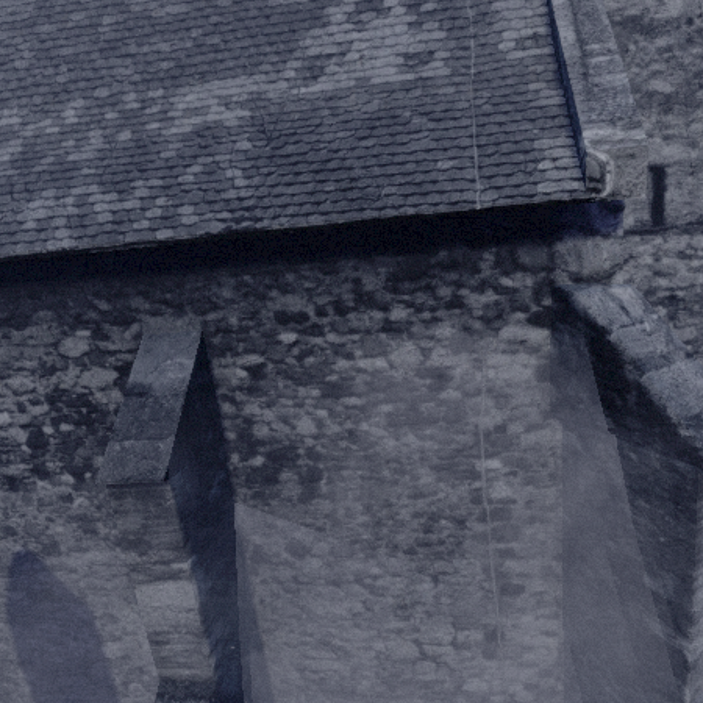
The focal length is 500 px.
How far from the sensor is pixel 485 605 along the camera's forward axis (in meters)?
5.54

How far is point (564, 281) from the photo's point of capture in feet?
15.4

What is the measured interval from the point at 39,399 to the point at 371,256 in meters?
4.19

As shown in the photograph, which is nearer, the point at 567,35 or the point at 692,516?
the point at 692,516

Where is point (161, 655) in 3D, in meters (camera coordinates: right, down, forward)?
(-1.95, 3.19, 5.23)

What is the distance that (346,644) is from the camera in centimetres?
605

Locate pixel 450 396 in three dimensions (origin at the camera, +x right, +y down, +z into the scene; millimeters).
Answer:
(1063, 481, 5141)

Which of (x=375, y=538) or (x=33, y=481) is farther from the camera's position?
(x=33, y=481)

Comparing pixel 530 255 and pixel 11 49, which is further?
pixel 11 49

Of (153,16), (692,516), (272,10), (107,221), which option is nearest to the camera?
(692,516)

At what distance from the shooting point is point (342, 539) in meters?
5.75

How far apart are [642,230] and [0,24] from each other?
8551mm

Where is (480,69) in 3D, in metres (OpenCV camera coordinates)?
(1.32, -2.78, 5.10)

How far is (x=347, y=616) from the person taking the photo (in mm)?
5956

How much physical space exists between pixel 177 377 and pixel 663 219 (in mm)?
6407

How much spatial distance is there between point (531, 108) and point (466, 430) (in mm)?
3159

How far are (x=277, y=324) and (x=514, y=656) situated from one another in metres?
4.83

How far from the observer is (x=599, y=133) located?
400 cm

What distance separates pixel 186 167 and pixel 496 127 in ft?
9.89

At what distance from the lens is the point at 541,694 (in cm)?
562

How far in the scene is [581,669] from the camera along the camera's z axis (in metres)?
5.18

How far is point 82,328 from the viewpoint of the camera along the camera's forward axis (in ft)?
19.3

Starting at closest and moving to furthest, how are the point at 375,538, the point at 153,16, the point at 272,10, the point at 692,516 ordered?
the point at 692,516, the point at 375,538, the point at 272,10, the point at 153,16
